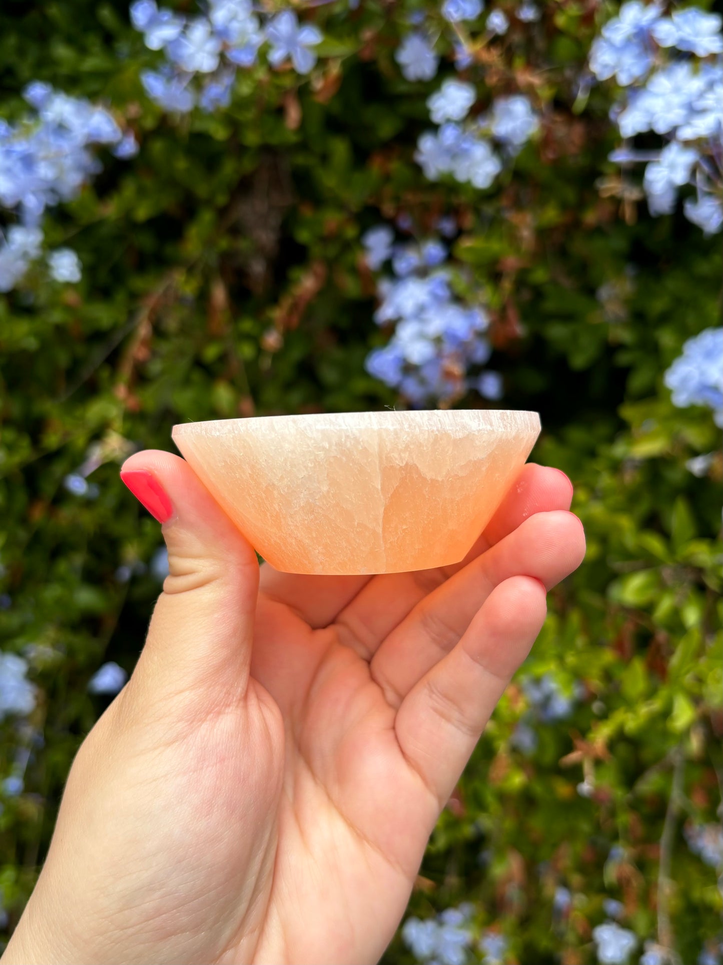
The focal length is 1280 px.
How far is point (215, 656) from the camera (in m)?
0.49
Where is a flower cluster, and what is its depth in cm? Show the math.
Pixel: (426, 325)
Endpoints: (386, 225), (457, 396)
Size in the image = √((457 - 386)² + (396 - 225)²) = 185 px
Physical size ≈ 9.5 cm
Depth = focal length × physical size / size in the image = 1280 × 9.5 / 185 = 65.7 cm
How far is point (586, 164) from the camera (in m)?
0.65
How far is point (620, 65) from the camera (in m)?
0.57
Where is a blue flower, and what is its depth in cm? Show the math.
Pixel: (292, 41)
Endpoints: (275, 16), (310, 68)
Size in the image = √((310 - 275)² + (68 - 16)²) = 63 px
Physical size ≈ 3.0 cm
Depth = focal length × physical size / size in the image = 1280 × 3.0 / 63 = 61.0 cm
